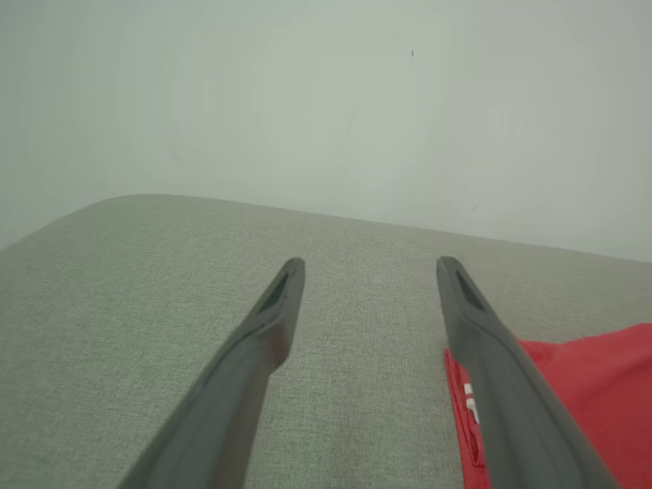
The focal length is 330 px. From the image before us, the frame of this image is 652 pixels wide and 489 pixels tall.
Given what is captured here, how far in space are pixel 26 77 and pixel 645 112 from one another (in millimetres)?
1079

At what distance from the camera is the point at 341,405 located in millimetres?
207

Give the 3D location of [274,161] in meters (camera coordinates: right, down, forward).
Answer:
(-0.091, -0.152, 0.618)

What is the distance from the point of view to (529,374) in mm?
60

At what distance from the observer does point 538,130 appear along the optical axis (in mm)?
544

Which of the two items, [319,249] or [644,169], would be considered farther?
[644,169]

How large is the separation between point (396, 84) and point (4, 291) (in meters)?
0.55

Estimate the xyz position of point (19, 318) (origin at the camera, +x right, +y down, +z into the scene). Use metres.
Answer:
(-0.230, 0.055, 0.260)

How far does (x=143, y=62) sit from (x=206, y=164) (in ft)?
0.59

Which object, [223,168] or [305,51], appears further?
[223,168]

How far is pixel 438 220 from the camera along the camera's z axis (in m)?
0.64

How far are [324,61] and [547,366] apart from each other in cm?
52.9

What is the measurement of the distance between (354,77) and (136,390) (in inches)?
20.58

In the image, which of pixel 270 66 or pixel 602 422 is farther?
pixel 270 66

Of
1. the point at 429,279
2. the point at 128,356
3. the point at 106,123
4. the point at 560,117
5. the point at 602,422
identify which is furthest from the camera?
the point at 106,123

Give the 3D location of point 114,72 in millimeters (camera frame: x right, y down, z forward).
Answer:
(-347, -284, 576)

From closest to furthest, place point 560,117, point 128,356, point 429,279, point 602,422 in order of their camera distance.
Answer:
point 602,422 → point 128,356 → point 429,279 → point 560,117

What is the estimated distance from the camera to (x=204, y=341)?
24.4 cm

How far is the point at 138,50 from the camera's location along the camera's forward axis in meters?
0.56

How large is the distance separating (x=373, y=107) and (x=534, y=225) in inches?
15.73

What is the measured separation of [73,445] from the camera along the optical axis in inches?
7.09

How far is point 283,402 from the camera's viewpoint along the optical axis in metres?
0.21

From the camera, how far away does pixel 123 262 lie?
0.33m
